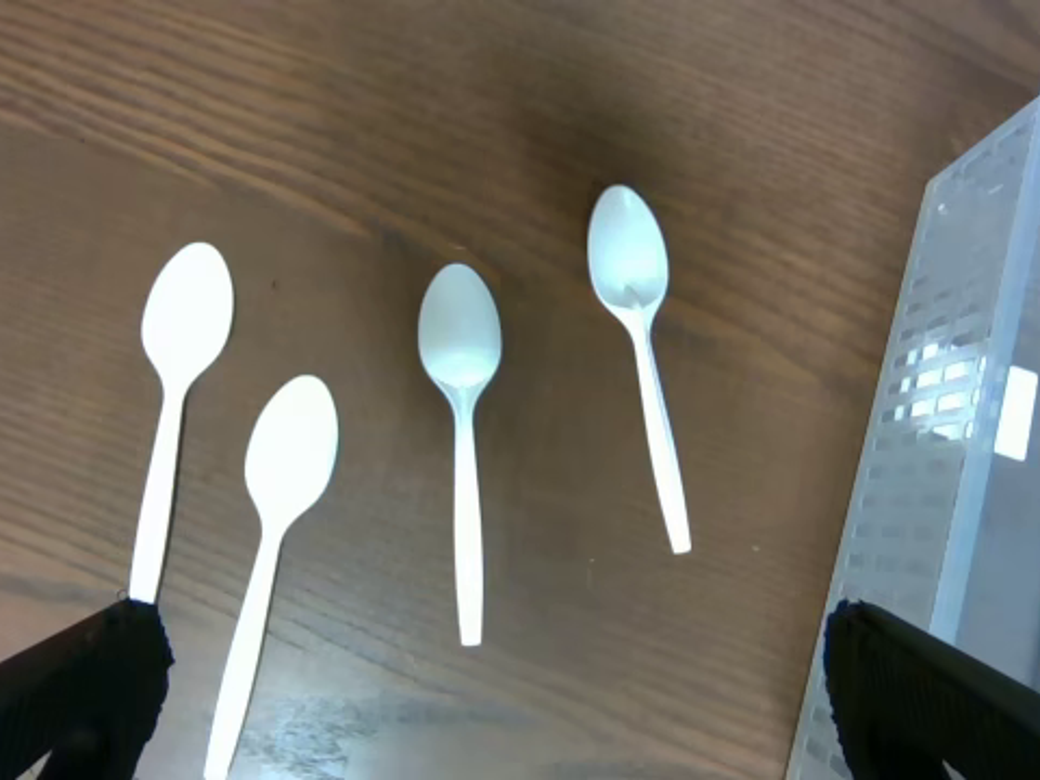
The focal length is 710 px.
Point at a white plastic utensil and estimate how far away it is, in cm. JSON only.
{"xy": [462, 328], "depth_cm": 31.7}
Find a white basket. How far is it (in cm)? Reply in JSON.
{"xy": [1010, 538], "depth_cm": 33.0}
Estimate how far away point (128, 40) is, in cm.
32.9
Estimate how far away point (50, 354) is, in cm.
30.4
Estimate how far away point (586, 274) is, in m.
0.332
